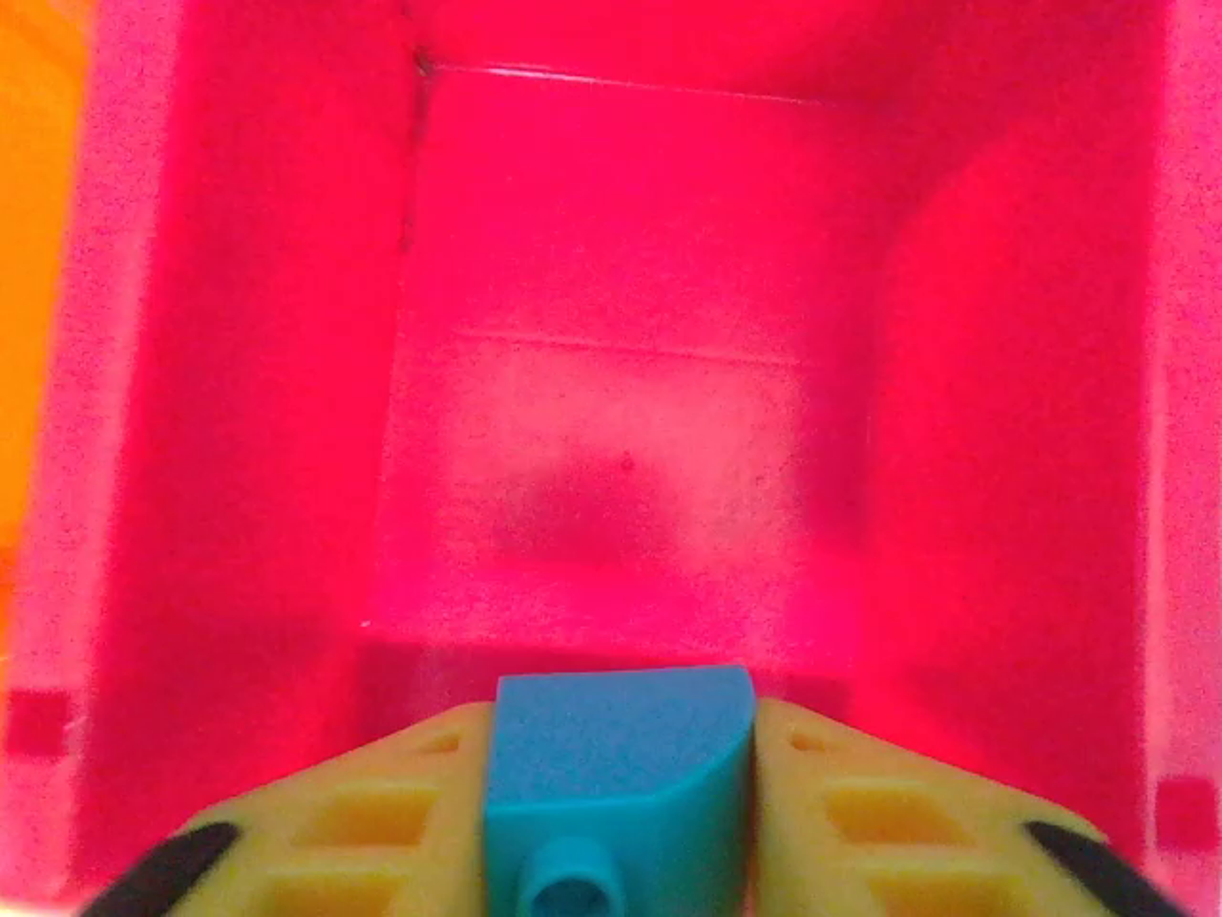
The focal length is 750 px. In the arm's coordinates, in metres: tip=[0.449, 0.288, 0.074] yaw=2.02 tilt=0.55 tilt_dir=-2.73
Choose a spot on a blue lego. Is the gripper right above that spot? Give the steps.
Blue lego: pixel (615, 774)
Going straight down, the gripper lands at: (624, 743)
Error right in the picture ≈ -0.002 m
Error up in the picture ≈ 0.003 m
Picture right, in the arm's axes = (cos(yaw), sin(yaw)) = (cos(2.02), sin(2.02)) = (-0.434, 0.901)
Picture up, in the arm's axes = (-sin(yaw), cos(yaw)) = (-0.901, -0.434)
Move = error right · picture right + error up · picture up = -0.002 · (-0.434, 0.901) + 0.003 · (-0.901, -0.434) = (-0.002, -0.003) m
New position = tip + move = (0.449, 0.288) + (-0.002, -0.003) = (0.447, 0.285) m
Length of the move = √((-0.002)² + (-0.003)²) = 0.004 m
Lined up (within 0.02 m)? 0.004 < 0.02, so yes
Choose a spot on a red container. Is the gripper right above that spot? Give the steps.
Red container: pixel (611, 459)
Going straight down, the gripper lands at: (624, 743)
Error right in the picture ≈ 0.000 m
Error up in the picture ≈ 0.041 m
Picture right, in the arm's axes = (cos(yaw), sin(yaw)) = (cos(2.02), sin(2.02)) = (-0.434, 0.901)
Picture up, in the arm's axes = (-sin(yaw), cos(yaw)) = (-0.901, -0.434)
Move = error right · picture right + error up · picture up = 0.000 · (-0.434, 0.901) + 0.041 · (-0.901, -0.434) = (-0.037, -0.018) m
New position = tip + move = (0.449, 0.288) + (-0.037, -0.018) = (0.412, 0.270) m
Length of the move = √((-0.037)² + (-0.018)²) = 0.041 m
Lined up (within 0.02 m)? 0.041 ≥ 0.02, so no
